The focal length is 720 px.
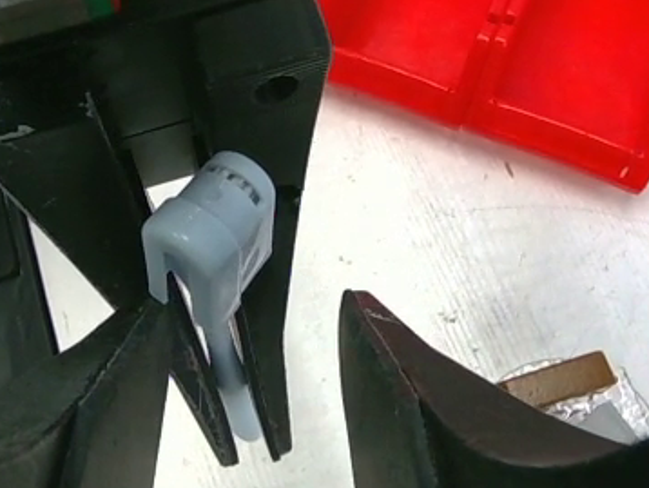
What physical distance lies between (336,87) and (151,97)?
16.33 inches

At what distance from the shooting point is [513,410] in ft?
0.283

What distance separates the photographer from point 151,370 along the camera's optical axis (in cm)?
12.0

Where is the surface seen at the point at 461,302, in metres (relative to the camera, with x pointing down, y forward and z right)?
(0.038, 0.486, 0.090)

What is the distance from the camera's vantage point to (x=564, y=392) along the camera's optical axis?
38.5cm

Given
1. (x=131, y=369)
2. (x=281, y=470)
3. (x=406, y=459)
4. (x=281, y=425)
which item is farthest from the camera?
(x=281, y=470)

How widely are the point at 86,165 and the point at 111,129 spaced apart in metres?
0.027

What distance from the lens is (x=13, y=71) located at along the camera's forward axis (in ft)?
0.351

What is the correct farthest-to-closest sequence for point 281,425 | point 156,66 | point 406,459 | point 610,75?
point 610,75, point 281,425, point 156,66, point 406,459

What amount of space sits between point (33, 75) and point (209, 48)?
0.092 ft

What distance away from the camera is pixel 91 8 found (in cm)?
10.8

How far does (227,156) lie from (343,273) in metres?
0.376

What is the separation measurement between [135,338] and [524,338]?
40.2cm

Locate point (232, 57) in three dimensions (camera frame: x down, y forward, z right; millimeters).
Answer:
(-30, 112, -15)

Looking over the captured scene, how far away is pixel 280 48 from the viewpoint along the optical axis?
0.113 meters

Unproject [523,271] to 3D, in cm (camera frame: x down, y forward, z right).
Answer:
(1.8, 48.7, 13.1)

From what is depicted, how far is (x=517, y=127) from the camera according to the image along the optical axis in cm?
47.3

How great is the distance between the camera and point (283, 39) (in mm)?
114

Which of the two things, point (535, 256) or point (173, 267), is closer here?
point (173, 267)

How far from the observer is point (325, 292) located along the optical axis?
498 millimetres

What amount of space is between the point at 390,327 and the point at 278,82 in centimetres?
4.4

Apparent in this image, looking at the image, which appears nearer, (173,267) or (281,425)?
(173,267)
